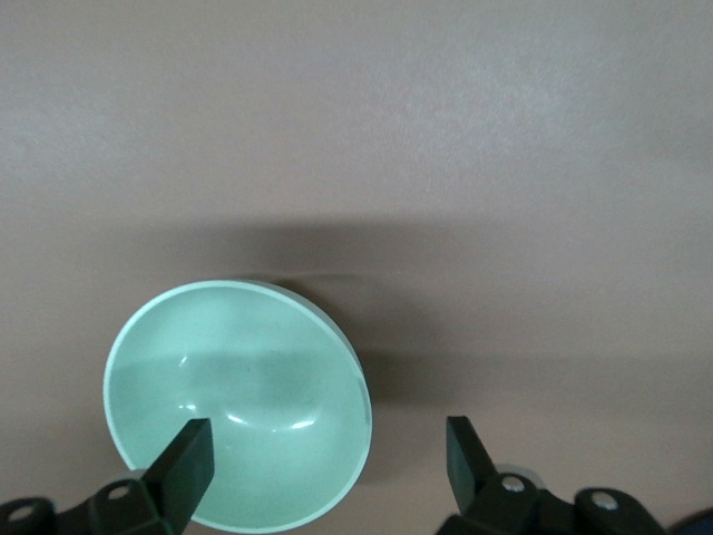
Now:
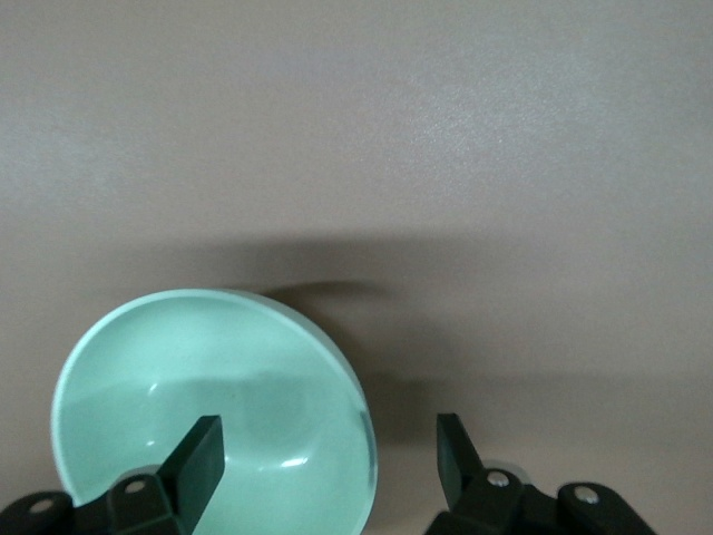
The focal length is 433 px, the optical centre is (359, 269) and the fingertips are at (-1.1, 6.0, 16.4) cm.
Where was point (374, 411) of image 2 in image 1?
[371, 381]
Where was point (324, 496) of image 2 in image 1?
[327, 453]
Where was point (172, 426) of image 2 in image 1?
[197, 392]
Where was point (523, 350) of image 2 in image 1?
[508, 331]
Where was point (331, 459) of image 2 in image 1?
[332, 424]
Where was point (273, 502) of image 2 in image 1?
[282, 458]
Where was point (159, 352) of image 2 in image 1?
[188, 331]
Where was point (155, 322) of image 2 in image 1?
[184, 307]
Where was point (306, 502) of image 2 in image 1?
[311, 458]
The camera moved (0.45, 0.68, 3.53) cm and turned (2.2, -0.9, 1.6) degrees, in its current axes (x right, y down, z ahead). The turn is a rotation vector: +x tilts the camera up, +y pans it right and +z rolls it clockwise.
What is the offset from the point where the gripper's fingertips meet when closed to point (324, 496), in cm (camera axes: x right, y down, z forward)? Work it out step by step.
In image 1: (327, 453)
Lens distortion: small
With the camera's turn undone = (327, 453) rotated by (-2.2, 0.9, -1.6) degrees = (339, 474)
Shift in y = 474 - 496 = -22 px
Pixels from centre = 474 - 269 = 205 px
Depth = (focal length × move down - pixels from centre × move ahead) / shift = (433 × 0.68 - 205 × 3.53) / (-22) = (294.44 - 723.65) / (-22) = -429.21 / (-22) = 19.5 cm
Right of the camera = (x - centre x) × depth / focal length = (324 - 359) × 19.5 / 433 = -1.6 cm
Down from the camera = (y - centre y) × depth / focal length = (496 - 269) × 19.5 / 433 = 10.2 cm
Offset = (right, down, depth) - fingertips = (-1.6, 10.2, 19.5) - (-1.1, 6.0, 16.4) = (-0.5, 4.2, 3.1) cm
Between the fingers? no
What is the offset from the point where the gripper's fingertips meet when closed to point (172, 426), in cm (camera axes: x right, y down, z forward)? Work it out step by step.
In image 1: (197, 392)
Lens distortion: small
With the camera's turn undone = (197, 392) rotated by (-2.2, 0.9, -1.6) degrees = (207, 414)
Shift in x = 207 - 172 = 35 px
Pixels from centre = 207 - 359 = -152 px
Depth = (focal length × move right - pixels from centre × move ahead) / shift = (433 × 0.45 - (-152) × 3.53) / 35 = (194.85 - (-536.56)) / 35 = 731.41 / 35 = 20.9 cm
Right of the camera = (x - centre x) × depth / focal length = (172 - 359) × 20.9 / 433 = -9.0 cm
Down from the camera = (y - centre y) × depth / focal length = (426 - 269) × 20.9 / 433 = 7.6 cm
Offset = (right, down, depth) - fingertips = (-9.0, 7.6, 20.9) - (-1.1, 6.0, 16.4) = (-7.9, 1.6, 4.5) cm
Between the fingers? no
